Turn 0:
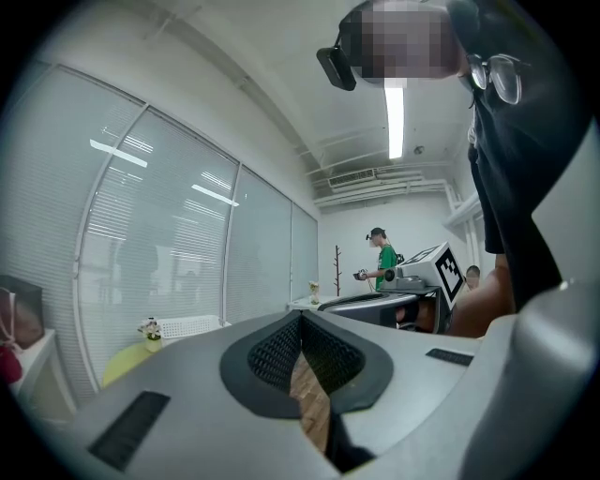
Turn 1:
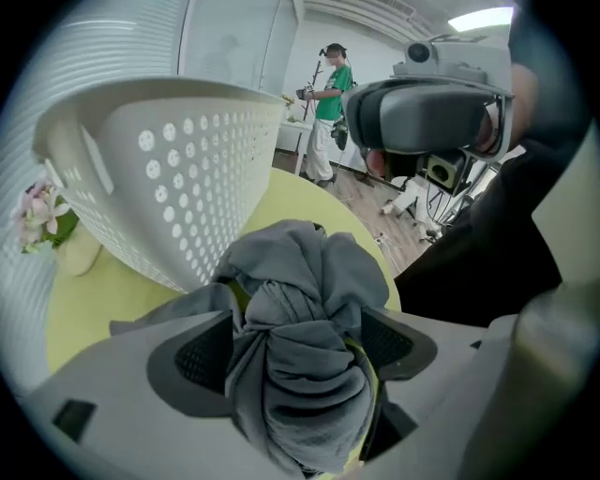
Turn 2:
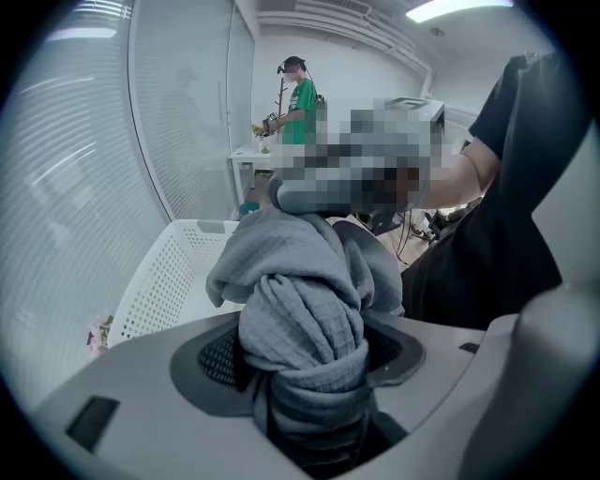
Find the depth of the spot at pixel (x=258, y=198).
2.15 m
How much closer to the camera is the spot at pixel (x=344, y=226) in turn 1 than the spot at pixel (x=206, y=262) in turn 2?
0.07 m
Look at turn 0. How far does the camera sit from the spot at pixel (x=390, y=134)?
1.31 m
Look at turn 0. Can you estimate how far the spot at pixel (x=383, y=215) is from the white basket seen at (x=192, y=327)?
3.34 m
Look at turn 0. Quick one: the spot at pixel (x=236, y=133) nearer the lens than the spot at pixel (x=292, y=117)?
Yes
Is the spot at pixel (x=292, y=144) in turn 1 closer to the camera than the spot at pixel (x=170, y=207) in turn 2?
No
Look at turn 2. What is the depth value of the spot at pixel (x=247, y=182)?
1.99 m
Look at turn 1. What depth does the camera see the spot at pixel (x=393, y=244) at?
1.57 m
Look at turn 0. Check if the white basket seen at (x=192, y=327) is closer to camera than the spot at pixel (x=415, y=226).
Yes
